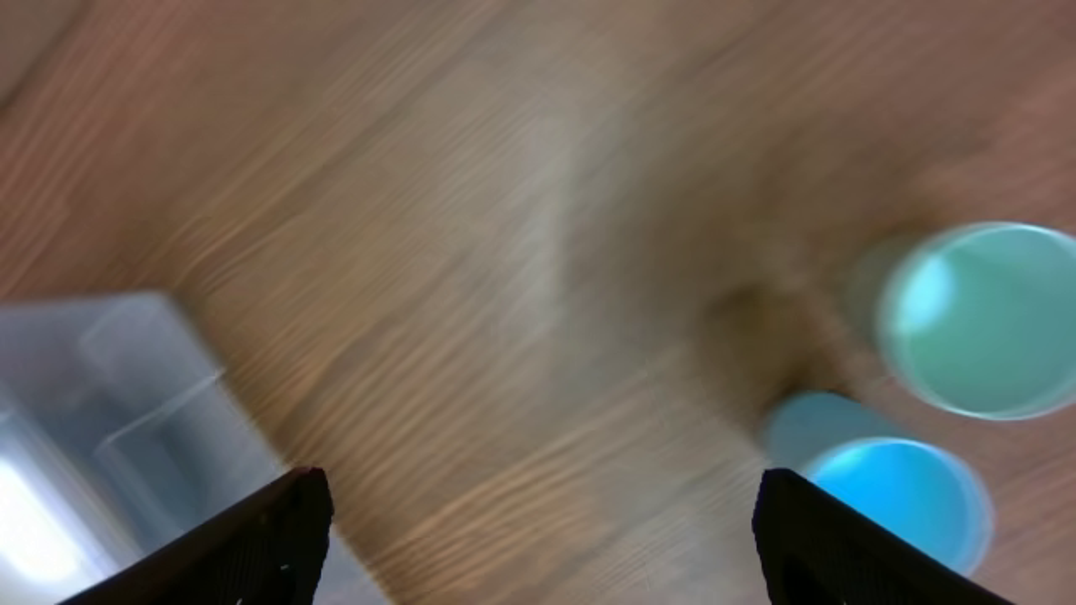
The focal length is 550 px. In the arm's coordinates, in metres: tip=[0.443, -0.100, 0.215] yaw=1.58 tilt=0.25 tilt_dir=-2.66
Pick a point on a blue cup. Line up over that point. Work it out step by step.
Blue cup: pixel (910, 486)
Where the gripper would land: (581, 283)
Error right in the picture ≈ 0.157 m
Error up in the picture ≈ -0.082 m
Picture right, in the arm's axes = (cos(yaw), sin(yaw)) = (cos(1.58), sin(1.58)) = (-0.009, 1.000)
Picture up, in the arm's axes = (-sin(yaw), cos(yaw)) = (-1.000, -0.009)
Move = error right × picture right + error up × picture up = 0.157 × (-0.009, 1.000) + (-0.082) × (-1.000, -0.009) = (0.081, 0.158) m
New position = tip + move = (0.443, -0.100) + (0.081, 0.158) = (0.524, 0.058) m
Length of the move = √(0.081² + 0.158²) = 0.178 m
Lined up before moving (within 0.02 m)? 0.178 ≥ 0.02, so no
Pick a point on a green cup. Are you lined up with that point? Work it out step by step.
Green cup: pixel (965, 293)
Where the gripper would land: (581, 283)
Error right in the picture ≈ 0.193 m
Error up in the picture ≈ 0.001 m
Picture right, in the arm's axes = (cos(yaw), sin(yaw)) = (cos(1.58), sin(1.58)) = (-0.009, 1.000)
Picture up, in the arm's axes = (-sin(yaw), cos(yaw)) = (-1.000, -0.009)
Move = error right × picture right + error up × picture up = 0.193 × (-0.009, 1.000) + 0.001 × (-1.000, -0.009) = (-0.003, 0.193) m
New position = tip + move = (0.443, -0.100) + (-0.003, 0.193) = (0.440, 0.093) m
Length of the move = √((-0.003)² + 0.193²) = 0.193 m
Lined up (within 0.02 m)? 0.193 ≥ 0.02, so no
